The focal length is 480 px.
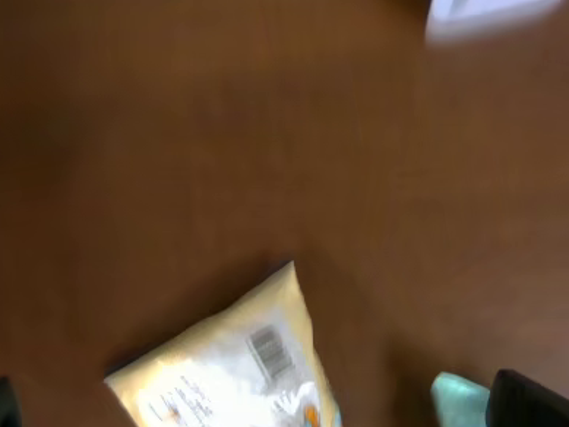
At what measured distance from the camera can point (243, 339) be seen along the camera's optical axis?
0.26 meters

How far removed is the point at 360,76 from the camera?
32.5 centimetres

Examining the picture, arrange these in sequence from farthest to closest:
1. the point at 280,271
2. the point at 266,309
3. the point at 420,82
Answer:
the point at 420,82
the point at 280,271
the point at 266,309

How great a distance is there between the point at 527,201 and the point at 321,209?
0.13 metres

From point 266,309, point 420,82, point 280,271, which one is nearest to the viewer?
point 266,309

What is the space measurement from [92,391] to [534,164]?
318 mm

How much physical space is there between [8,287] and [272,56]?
0.798 ft

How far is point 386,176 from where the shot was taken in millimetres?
312

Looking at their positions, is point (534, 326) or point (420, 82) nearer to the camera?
point (534, 326)

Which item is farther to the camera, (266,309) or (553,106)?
(553,106)

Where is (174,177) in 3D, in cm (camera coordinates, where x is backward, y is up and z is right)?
(-32.2, 2.4, -7.5)

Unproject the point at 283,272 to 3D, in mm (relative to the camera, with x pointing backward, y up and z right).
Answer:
(-289, -36, -1)

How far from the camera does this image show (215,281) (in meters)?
0.31

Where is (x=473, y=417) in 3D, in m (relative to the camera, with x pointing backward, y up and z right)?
(-0.240, -0.103, 0.095)

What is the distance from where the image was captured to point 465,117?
31.5cm

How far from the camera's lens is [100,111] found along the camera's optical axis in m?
0.33

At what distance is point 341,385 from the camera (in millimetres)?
291

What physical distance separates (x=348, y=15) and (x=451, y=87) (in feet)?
0.28

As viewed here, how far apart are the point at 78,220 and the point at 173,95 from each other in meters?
0.11

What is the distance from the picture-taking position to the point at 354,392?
0.952 ft

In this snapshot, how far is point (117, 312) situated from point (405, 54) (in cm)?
25.8

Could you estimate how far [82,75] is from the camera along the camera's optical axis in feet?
1.11
